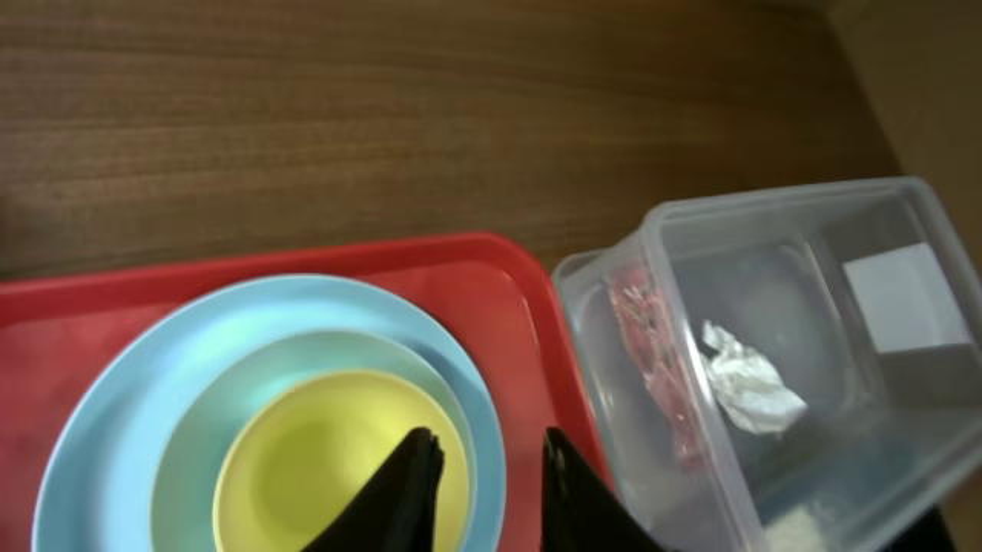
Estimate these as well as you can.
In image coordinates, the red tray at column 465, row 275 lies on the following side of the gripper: left.
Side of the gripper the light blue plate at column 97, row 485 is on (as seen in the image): left
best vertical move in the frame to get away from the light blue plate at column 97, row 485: up
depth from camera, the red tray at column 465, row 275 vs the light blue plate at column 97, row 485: farther
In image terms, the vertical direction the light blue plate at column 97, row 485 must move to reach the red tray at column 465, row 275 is up.
